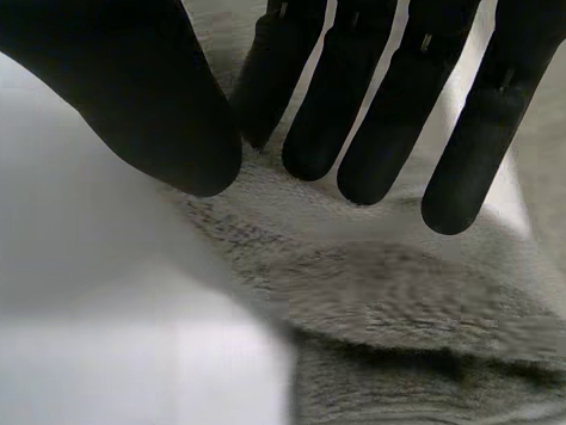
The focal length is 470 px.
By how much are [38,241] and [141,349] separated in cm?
4.1

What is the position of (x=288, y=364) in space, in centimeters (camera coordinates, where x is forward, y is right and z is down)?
(17.6, 0.2, 5.7)

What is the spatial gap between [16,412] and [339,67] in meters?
0.12

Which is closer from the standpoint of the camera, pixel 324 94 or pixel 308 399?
pixel 324 94

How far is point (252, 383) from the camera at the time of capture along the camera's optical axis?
0.16 metres

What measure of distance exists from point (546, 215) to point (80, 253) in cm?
58.8

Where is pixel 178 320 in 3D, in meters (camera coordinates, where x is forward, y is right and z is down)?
(0.147, -0.032, 0.034)

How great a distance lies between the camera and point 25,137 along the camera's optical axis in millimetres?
127

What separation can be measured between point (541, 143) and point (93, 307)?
2.024 feet

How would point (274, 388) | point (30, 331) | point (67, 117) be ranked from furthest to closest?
1. point (274, 388)
2. point (67, 117)
3. point (30, 331)

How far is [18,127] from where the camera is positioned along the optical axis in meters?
0.13

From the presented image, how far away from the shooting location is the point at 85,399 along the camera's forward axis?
0.12 m

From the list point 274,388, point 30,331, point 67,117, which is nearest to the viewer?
point 30,331

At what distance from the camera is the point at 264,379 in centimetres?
16.6

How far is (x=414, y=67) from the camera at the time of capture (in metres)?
0.13

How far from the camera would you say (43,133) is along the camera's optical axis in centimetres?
13.1

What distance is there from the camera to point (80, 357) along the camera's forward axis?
0.12 m

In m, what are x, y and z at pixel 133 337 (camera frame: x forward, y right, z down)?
(0.135, -0.042, 0.035)

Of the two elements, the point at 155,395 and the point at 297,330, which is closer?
the point at 155,395

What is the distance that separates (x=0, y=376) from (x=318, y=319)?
0.10 metres

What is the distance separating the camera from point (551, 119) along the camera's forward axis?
23.31 inches

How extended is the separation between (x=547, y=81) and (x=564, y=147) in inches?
3.70
